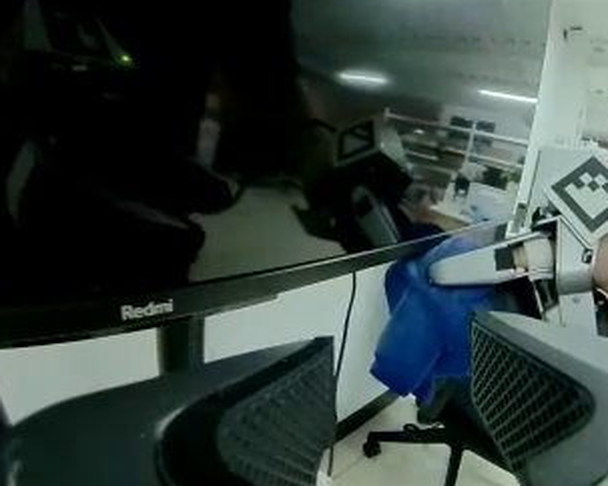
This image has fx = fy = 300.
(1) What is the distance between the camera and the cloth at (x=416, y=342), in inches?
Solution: 9.4in.
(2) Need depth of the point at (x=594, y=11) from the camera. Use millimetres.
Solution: 1306mm.
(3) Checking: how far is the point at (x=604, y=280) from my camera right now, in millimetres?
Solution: 166mm.
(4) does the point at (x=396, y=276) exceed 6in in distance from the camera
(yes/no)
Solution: Yes.
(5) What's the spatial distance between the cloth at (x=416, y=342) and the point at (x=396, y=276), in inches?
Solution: 2.4in.
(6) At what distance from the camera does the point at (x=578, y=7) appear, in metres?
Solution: 1.379m.
